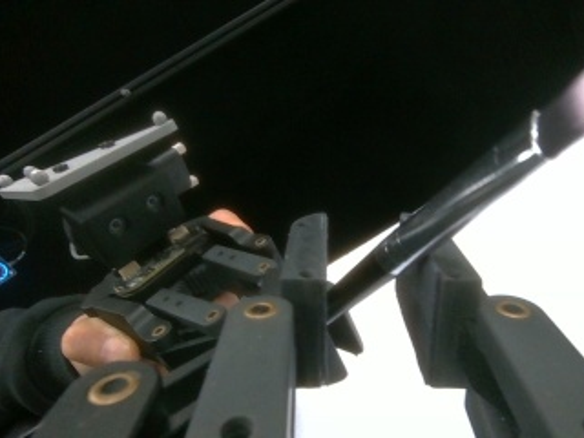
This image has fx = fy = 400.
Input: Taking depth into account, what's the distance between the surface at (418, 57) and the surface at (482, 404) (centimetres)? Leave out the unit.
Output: 112
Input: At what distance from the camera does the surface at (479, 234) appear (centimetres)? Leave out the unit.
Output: 37
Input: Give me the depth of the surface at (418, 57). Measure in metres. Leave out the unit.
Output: 1.04
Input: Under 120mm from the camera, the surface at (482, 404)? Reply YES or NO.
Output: YES
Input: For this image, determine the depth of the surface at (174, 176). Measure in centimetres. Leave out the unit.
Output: 19
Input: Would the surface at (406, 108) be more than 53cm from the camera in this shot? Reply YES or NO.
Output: YES
